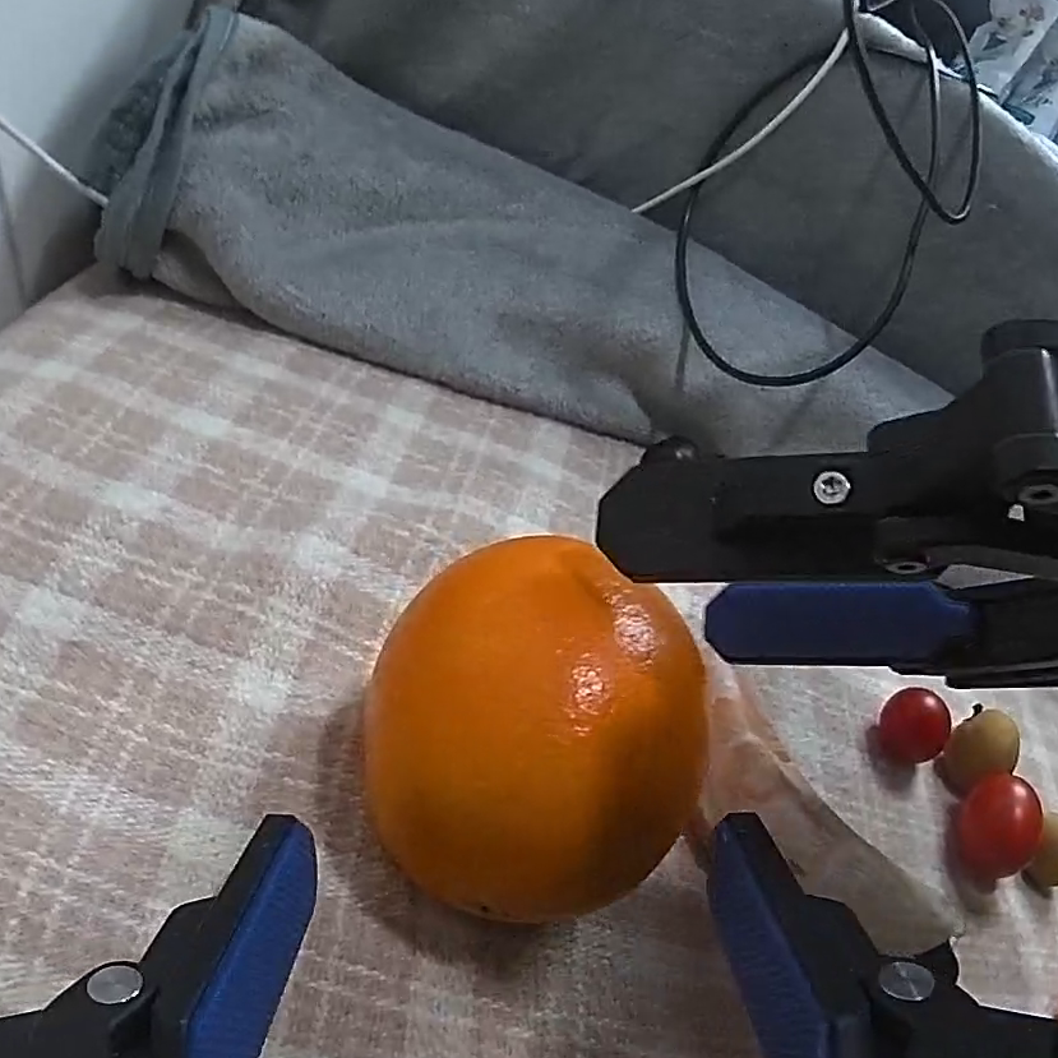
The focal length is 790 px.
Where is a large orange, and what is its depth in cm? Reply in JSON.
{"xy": [534, 724], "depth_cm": 11.8}
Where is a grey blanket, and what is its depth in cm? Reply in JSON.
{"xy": [278, 188], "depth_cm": 22.6}
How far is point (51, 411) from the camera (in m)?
0.185
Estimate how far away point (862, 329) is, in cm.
30.8
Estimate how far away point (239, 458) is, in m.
0.204
